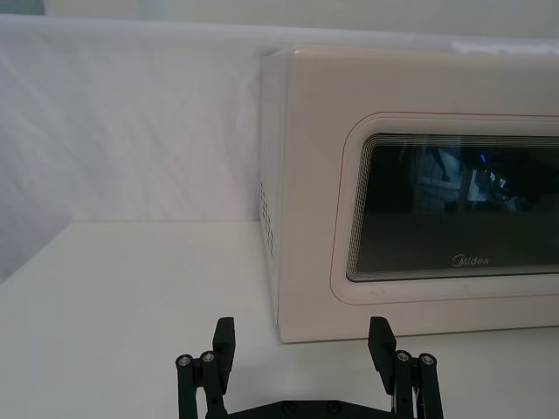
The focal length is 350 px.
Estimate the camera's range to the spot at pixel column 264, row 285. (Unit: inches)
16.3 inches
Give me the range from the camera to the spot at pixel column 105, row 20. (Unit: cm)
44.9 centimeters
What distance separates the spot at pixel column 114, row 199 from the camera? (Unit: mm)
544 millimeters
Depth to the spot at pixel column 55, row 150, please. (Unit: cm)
50.3 centimeters
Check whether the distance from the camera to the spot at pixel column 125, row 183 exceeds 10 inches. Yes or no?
Yes
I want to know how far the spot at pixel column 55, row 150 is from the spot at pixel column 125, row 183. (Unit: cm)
10.5 centimeters
